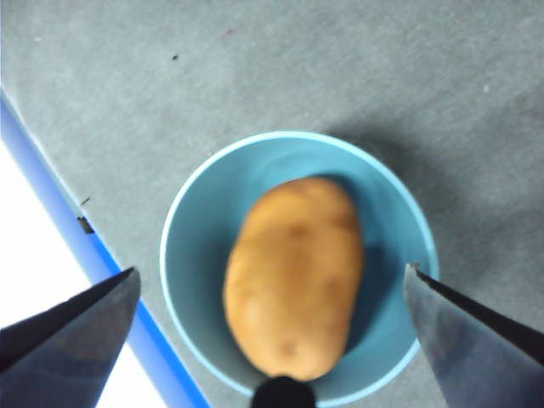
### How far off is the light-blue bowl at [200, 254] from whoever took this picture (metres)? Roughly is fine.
0.19 m

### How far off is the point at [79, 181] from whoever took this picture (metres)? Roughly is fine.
0.25 m

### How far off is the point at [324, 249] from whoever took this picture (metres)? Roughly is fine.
0.15 m

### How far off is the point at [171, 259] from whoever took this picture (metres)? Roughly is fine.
0.18 m

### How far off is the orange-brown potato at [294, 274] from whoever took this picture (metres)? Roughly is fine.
0.15 m

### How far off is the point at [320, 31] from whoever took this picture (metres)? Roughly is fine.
0.20 m

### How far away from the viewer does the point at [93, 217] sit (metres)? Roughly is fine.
0.25 m

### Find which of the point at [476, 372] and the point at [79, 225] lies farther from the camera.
the point at [79, 225]

